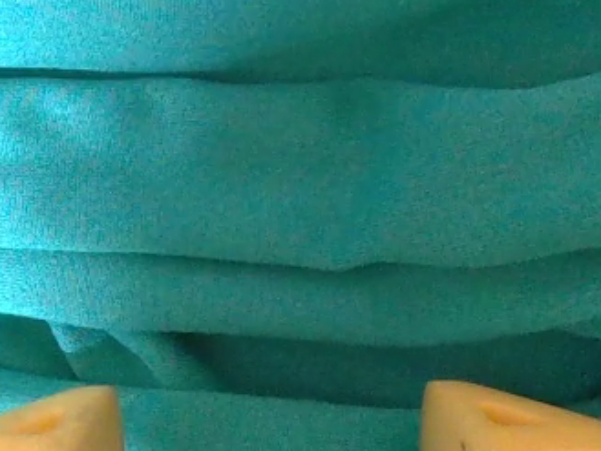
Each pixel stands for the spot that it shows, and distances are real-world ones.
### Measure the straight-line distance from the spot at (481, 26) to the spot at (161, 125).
1.7 inches

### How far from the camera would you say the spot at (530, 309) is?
3.7 inches

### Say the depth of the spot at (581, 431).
3.1 inches

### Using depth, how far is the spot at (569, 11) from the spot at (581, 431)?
2.0 inches

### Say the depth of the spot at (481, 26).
3.6 inches

